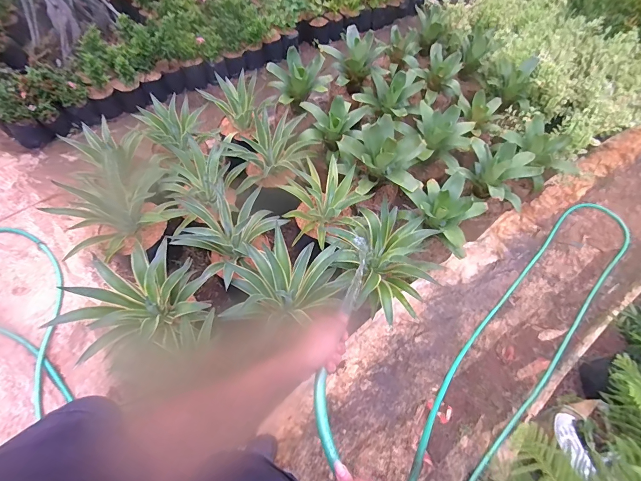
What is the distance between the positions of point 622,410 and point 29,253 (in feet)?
7.690

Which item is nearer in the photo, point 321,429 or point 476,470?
point 321,429

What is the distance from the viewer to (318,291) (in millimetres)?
1246

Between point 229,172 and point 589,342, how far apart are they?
5.750 feet

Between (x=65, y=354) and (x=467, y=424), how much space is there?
63.51 inches

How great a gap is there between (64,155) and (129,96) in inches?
19.79

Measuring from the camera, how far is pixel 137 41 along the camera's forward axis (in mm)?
1932

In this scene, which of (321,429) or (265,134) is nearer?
(321,429)

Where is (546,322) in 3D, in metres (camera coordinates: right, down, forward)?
(1.049, 0.381, 1.596)

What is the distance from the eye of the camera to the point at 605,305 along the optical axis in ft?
5.341

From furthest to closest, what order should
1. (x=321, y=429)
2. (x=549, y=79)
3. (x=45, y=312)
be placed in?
(x=549, y=79)
(x=45, y=312)
(x=321, y=429)

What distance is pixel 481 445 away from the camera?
1.302m

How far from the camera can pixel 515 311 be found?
5.318 ft

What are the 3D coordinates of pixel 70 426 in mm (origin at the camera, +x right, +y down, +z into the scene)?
(-243, 180, 333)

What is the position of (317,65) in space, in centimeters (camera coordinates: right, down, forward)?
(-1.8, -88.0, 172.6)

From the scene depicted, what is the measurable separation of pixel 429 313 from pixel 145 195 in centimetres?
130.7

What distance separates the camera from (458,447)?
4.293 feet

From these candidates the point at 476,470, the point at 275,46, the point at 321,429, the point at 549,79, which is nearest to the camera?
the point at 321,429

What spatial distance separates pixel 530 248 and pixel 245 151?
1507mm

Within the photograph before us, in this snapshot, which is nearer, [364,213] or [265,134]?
[364,213]

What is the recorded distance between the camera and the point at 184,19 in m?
2.093

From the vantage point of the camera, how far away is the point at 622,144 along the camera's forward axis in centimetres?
215.0

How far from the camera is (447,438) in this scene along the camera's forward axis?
1328mm
